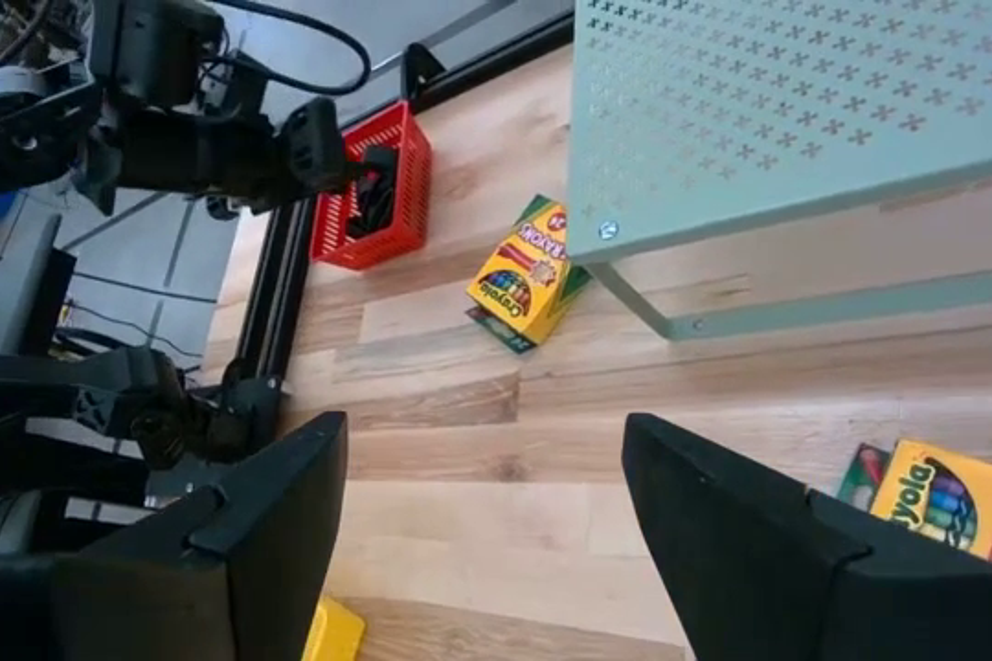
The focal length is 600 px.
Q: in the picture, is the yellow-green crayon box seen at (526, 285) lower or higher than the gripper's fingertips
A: Higher
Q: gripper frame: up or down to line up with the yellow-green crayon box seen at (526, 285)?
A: Down
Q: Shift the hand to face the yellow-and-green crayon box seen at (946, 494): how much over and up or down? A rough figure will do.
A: 21 centimetres to the right, then 10 centimetres down
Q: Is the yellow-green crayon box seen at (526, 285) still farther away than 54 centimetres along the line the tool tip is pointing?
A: No
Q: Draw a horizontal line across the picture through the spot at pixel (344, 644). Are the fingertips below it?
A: No
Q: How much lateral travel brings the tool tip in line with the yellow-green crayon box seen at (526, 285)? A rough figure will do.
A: 6 centimetres to the right
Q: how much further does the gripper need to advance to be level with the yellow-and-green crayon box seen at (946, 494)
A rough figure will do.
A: Approximately 12 centimetres
